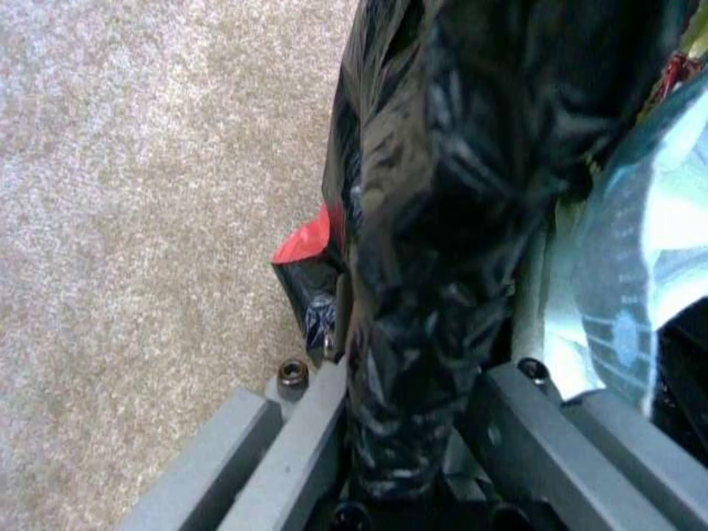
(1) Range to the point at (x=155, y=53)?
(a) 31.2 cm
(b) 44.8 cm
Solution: (a)
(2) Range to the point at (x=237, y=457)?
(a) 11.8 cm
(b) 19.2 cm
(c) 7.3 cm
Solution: (c)
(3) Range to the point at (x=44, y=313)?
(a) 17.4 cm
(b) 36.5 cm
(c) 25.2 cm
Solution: (c)
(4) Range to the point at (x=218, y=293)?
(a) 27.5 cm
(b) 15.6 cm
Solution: (a)
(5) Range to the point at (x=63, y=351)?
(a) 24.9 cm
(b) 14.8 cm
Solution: (a)
